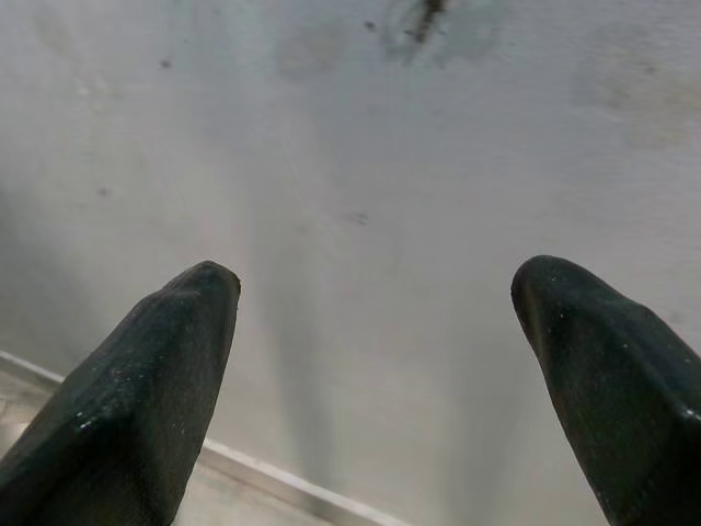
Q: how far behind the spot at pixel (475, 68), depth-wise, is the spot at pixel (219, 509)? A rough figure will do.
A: 553 mm
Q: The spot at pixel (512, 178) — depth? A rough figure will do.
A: 378 mm
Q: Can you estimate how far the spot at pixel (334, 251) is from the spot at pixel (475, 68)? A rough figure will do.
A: 244 mm
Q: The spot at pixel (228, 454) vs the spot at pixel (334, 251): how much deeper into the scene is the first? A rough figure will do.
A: 405 mm
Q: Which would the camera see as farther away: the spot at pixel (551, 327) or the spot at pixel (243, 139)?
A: the spot at pixel (243, 139)
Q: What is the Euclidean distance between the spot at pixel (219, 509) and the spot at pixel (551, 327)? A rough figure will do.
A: 999 mm
